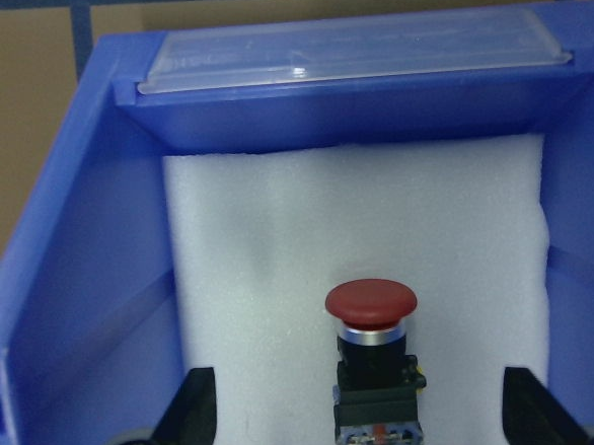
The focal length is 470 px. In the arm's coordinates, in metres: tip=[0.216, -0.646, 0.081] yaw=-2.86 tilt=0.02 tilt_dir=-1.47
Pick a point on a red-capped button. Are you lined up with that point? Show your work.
Red-capped button: at (371, 353)
Where the gripper would land: (358, 343)
Gap right in the image ≈ 0.005 m
Gap up in the image ≈ -0.005 m
Image right, in the arm's axes = (cos(yaw), sin(yaw)) = (cos(-2.86), sin(-2.86)) = (-0.961, -0.278)
Image up, in the arm's axes = (-sin(yaw), cos(yaw)) = (0.278, -0.961)
Move = gap right * image right + gap up * image up = 0.005 * (-0.961, -0.278) + (-0.005) * (0.278, -0.961) = (-0.006, 0.003) m
New position = tip + move = (0.216, -0.646) + (-0.006, 0.003) = (0.210, -0.643) m
Distance to move = sqrt((-0.006)^2 + 0.003^2) = 0.007 m
Lined up (within 0.02 m)? 0.007 < 0.02, so yes
